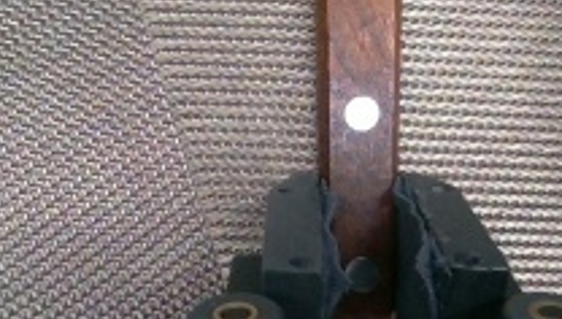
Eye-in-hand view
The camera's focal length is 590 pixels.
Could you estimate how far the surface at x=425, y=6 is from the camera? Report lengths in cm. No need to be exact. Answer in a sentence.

From the viewpoint of this photo, the surface at x=425, y=6 is 12 cm away.

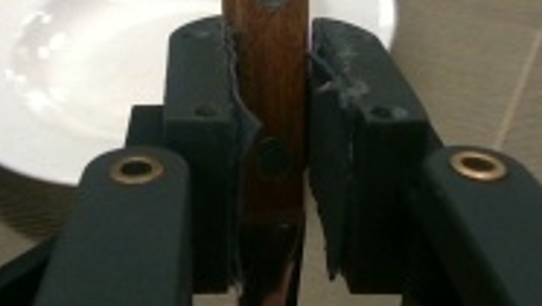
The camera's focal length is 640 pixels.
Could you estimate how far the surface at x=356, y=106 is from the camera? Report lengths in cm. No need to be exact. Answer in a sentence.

From the viewpoint of this photo, the surface at x=356, y=106 is 8 cm away.

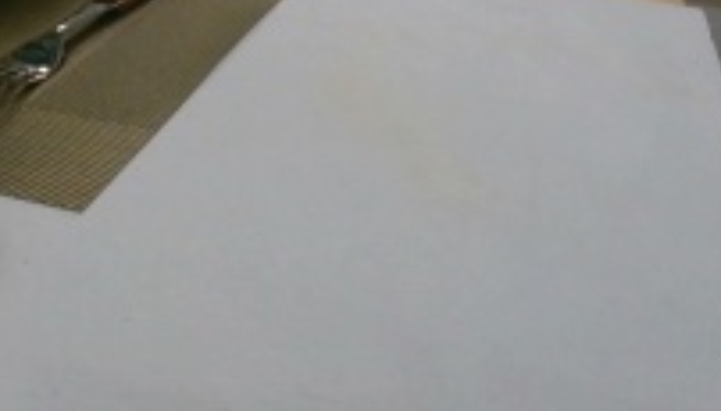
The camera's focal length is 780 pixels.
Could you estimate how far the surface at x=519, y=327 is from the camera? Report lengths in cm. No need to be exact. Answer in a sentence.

From the viewpoint of this photo, the surface at x=519, y=327 is 20 cm away.

